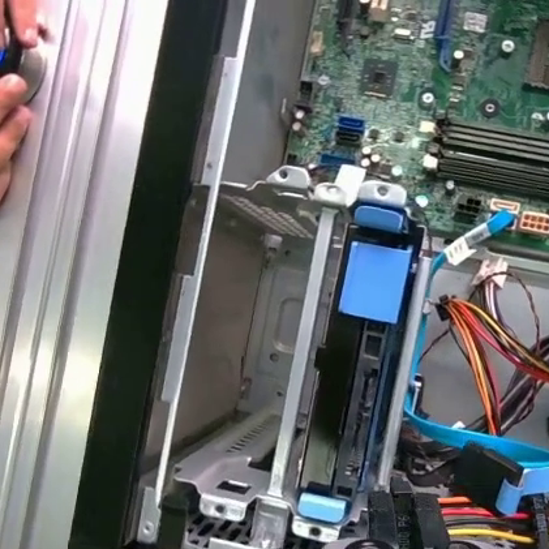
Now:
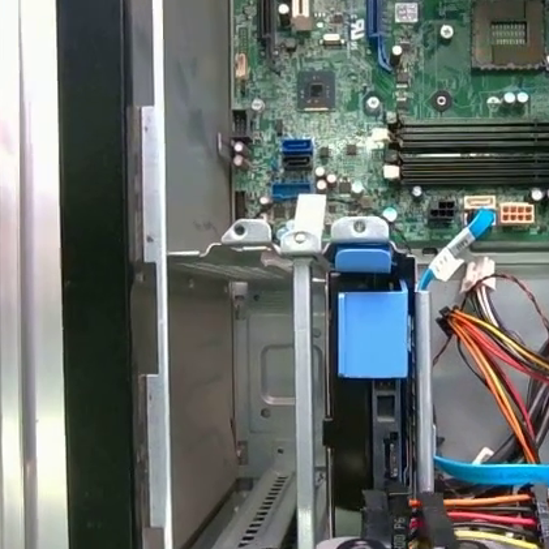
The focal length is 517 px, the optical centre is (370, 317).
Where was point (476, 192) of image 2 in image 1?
[504, 196]
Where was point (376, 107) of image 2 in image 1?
[429, 102]
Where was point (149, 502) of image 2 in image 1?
[164, 378]
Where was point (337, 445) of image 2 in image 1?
[324, 370]
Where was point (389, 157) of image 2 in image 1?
[431, 148]
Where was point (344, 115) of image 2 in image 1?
[400, 104]
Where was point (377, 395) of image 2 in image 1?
[367, 335]
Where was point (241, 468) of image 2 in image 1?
[242, 402]
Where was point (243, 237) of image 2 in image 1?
[284, 181]
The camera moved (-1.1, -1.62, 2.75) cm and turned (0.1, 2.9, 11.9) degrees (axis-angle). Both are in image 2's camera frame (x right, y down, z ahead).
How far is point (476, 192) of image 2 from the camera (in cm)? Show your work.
In image 1: (504, 196)
Lens distortion: small
With the camera's turn undone = (504, 196) rotated by (-0.1, -2.9, -11.9) degrees = (449, 176)
Parallax in x = 449 - 476 = -27 px
Pixels from centre = 449 - 370 = 79 px
Depth = (focal length · move right - pixels from centre · move ahead) / parallax = (517 · (-1.1) - 79 · 2.75) / (-27) = (-568.7 - 217.25) / (-27) = -785.95 / (-27) = 29.1 cm
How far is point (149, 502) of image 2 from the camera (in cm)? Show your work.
In image 1: (164, 378)
Lens distortion: small
With the camera's turn undone = (164, 378) rotated by (-0.1, -2.9, -11.9) degrees = (151, 425)
Parallax in y = 425 - 502 = -77 px
Pixels from centre = 425 - 317 = 108 px
Depth = (focal length · move down - pixels from centre · move ahead) / parallax = (517 · (-1.62) - 108 · 2.75) / (-77) = (-837.54 - 297) / (-77) = -1134.54 / (-77) = 14.7 cm
